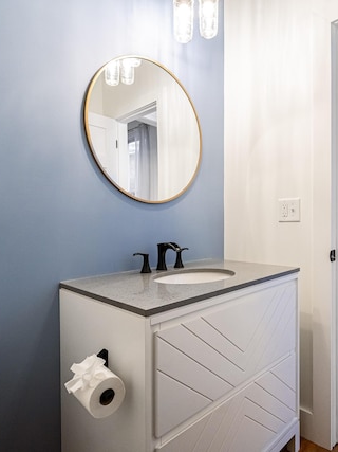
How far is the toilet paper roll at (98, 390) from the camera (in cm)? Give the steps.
Edge pixels: (72, 364), (117, 409)
True size ≈ 16.9 cm
Size in pixels = sqrt((117 - 72)^2 + (409 - 364)^2) = 64 px
Focal length ≈ 300 px
Distance = focal length * true size / size in pixels = 300 * 16.9 / 64 = 79.2 cm
